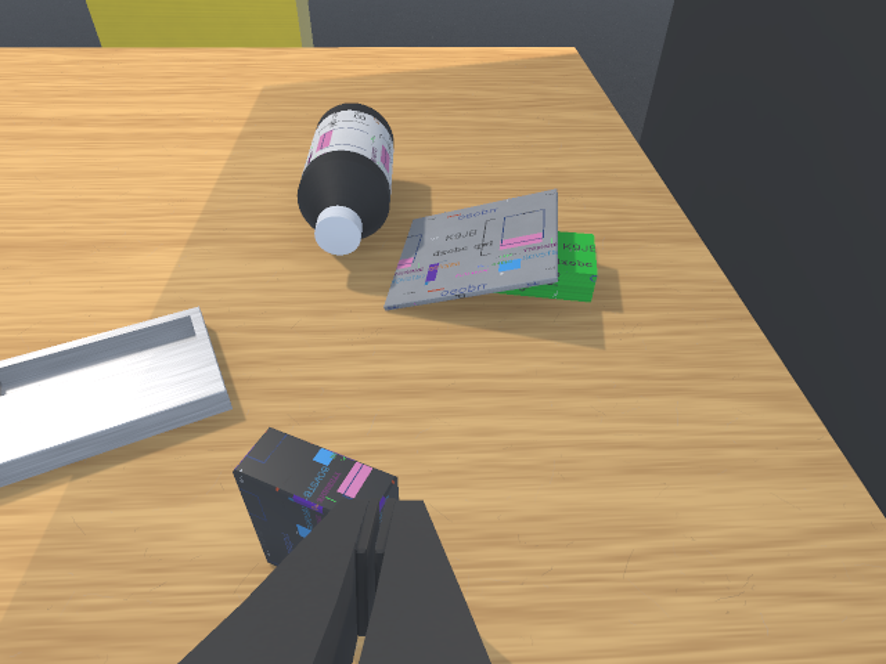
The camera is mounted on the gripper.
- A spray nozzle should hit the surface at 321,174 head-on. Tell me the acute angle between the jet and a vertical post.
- approx. 42°
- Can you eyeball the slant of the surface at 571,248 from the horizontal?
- approx. 0°
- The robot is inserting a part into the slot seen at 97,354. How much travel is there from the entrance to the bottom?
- approx. 1.0 cm
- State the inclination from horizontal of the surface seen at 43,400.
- approx. 0°
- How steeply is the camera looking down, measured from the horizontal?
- approx. 42°
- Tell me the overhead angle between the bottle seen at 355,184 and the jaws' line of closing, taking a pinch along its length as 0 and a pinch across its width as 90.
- approx. 88°
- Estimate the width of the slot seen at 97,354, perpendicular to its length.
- approx. 2.3 cm
